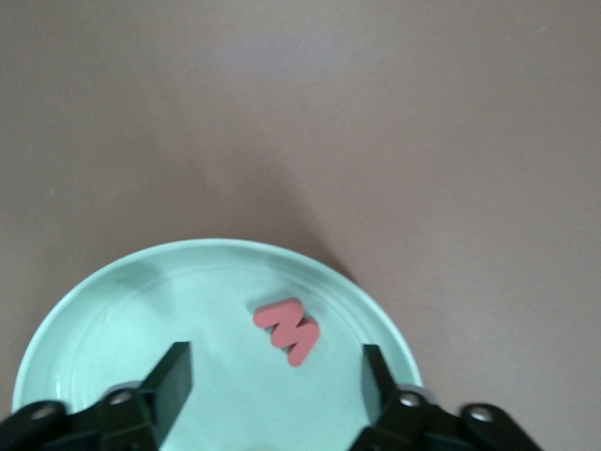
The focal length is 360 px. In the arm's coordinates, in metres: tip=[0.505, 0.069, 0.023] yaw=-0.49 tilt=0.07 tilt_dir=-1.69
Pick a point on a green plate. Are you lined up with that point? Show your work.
Green plate: pixel (113, 310)
Going straight down, the gripper lands at: (279, 339)
Gap right in the picture ≈ -0.081 m
Gap up in the picture ≈ 0.018 m
Picture right, in the arm's axes = (cos(yaw), sin(yaw)) = (cos(-0.49), sin(-0.49)) = (0.882, -0.471)
Picture up, in the arm's axes = (-sin(yaw), cos(yaw)) = (0.471, 0.882)
Move = gap right * picture right + gap up * picture up = -0.081 * (0.882, -0.471) + 0.018 * (0.471, 0.882) = (-0.063, 0.054) m
New position = tip + move = (0.505, 0.069) + (-0.063, 0.054) = (0.442, 0.123) m
Length of the move = sqrt((-0.063)^2 + 0.054^2) = 0.083 m
Lined up (within 0.02 m)? 0.083 >= 0.02, so no
